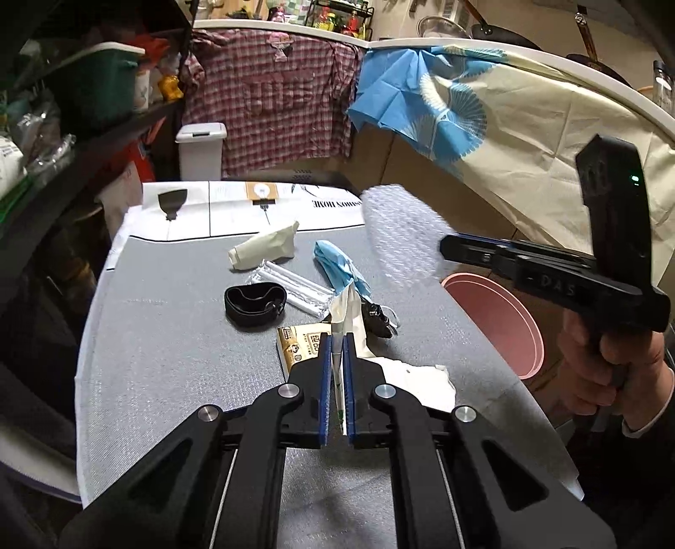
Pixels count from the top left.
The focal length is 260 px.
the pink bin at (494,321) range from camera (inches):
19.7
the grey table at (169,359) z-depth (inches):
7.6
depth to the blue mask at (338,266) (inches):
12.0
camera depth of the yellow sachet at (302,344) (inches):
8.5
